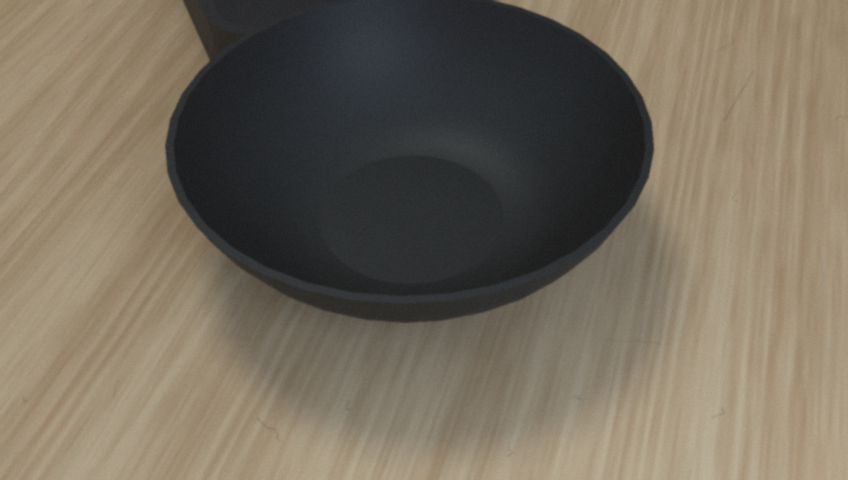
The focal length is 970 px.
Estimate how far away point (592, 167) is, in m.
0.374
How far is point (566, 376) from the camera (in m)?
0.337
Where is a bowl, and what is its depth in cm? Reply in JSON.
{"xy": [409, 155], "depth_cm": 41.3}
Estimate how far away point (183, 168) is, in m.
0.344
